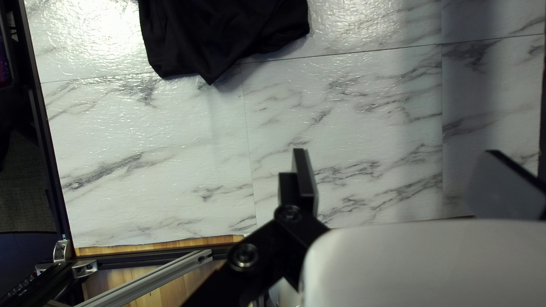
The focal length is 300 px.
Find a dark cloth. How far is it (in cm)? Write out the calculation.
Position in the image: (202, 33)
Endpoints: (144, 42), (289, 42)
Size in pixels = 289 − 144 = 145 px
Actual size ≈ 21.4 cm
Distance = focal length × actual size / size in pixels = 300 × 21.4 / 145 = 44.3 cm
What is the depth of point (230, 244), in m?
0.501
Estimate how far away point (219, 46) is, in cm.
43.8
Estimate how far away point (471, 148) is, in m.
0.477
